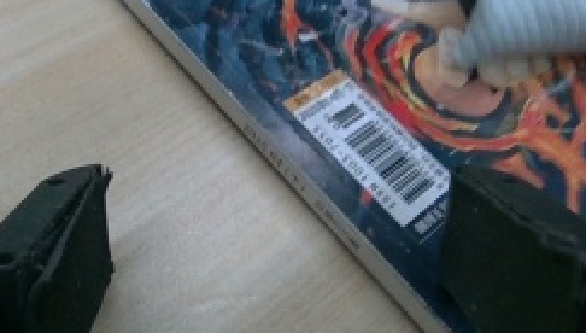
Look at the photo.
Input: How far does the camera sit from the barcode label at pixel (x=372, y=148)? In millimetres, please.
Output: 124 mm
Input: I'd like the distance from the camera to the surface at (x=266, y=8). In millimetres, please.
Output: 140 mm
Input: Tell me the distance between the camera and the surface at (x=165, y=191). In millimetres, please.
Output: 118 mm
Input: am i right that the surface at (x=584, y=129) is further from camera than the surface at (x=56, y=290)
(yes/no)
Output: yes
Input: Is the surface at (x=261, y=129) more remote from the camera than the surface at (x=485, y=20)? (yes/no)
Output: no
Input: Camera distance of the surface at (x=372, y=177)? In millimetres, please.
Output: 120 mm
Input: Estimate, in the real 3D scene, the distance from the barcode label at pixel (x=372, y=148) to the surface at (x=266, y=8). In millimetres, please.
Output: 49 mm
